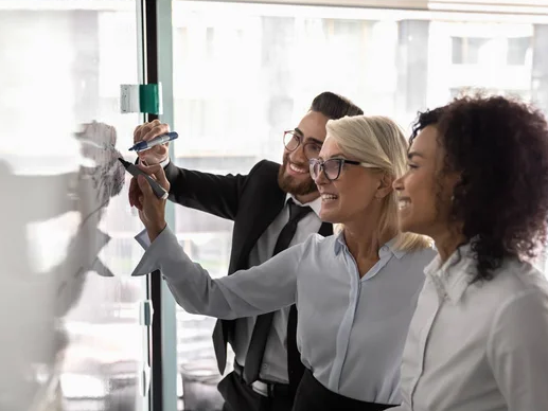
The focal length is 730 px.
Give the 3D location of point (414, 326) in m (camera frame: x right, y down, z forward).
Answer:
(0.24, 0.21, 1.25)

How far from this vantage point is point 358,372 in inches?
58.6

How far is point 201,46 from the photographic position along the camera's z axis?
2553 millimetres

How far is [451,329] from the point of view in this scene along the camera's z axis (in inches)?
44.4

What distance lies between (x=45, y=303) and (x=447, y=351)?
1.96 ft

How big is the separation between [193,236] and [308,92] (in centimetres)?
66

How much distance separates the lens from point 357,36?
2.61 m

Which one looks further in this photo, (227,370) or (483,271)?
(227,370)

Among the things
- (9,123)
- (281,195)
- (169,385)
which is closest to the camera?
(9,123)

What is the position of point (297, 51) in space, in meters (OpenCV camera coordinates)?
(0.08, -0.55, 2.59)

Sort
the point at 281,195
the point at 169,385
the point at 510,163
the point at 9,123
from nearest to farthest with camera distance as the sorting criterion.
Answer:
the point at 9,123, the point at 510,163, the point at 281,195, the point at 169,385

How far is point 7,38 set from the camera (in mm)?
739

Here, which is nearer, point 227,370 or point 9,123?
point 9,123

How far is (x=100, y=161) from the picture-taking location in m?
1.37

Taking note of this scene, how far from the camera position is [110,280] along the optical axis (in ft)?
5.15

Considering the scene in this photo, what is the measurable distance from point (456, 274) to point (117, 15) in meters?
0.95

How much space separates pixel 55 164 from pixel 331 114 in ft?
3.51

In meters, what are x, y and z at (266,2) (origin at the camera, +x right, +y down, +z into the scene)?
(-0.03, -0.71, 2.57)

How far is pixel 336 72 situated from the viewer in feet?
8.60

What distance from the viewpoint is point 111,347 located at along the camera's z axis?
5.19 feet

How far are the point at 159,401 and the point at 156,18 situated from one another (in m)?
1.30

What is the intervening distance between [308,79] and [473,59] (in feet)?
2.05

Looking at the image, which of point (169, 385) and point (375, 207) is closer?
point (375, 207)
